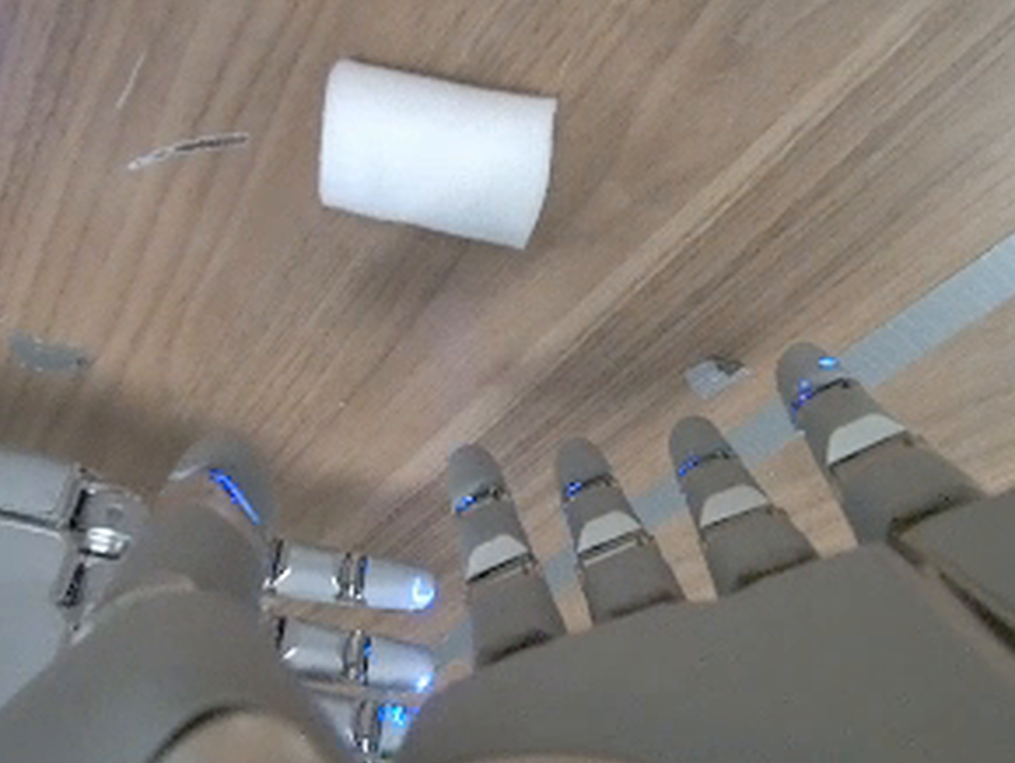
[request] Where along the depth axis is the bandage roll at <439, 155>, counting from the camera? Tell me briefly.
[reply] Roughly 7.1 in.
